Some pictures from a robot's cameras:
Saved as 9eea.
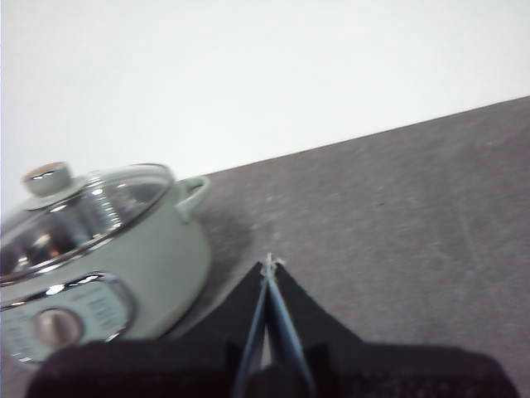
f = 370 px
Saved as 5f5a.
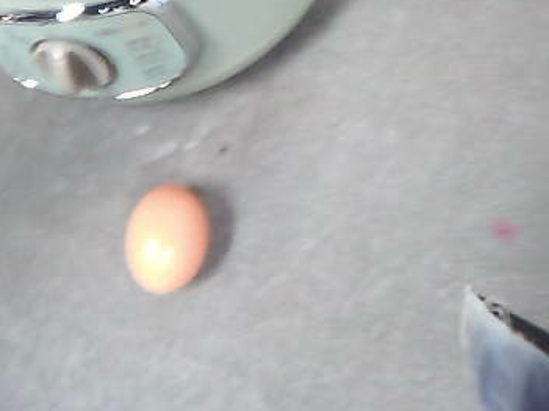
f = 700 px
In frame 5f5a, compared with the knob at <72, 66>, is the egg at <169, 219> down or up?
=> Down
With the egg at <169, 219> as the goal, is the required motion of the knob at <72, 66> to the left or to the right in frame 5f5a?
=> Right
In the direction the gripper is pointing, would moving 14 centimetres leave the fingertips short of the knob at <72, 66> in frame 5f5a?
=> Yes
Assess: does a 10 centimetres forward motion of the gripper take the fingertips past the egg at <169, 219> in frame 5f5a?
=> No
